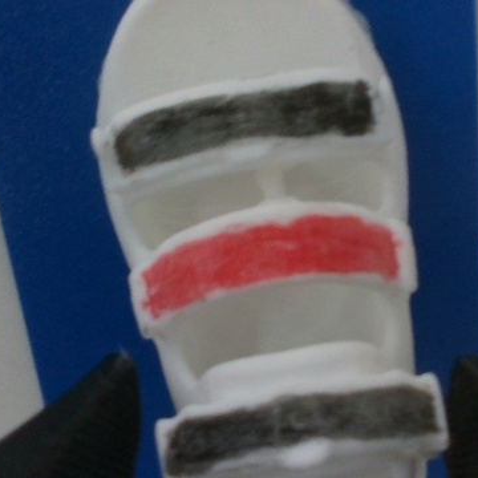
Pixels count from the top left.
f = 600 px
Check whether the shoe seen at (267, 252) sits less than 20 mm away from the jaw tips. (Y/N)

N

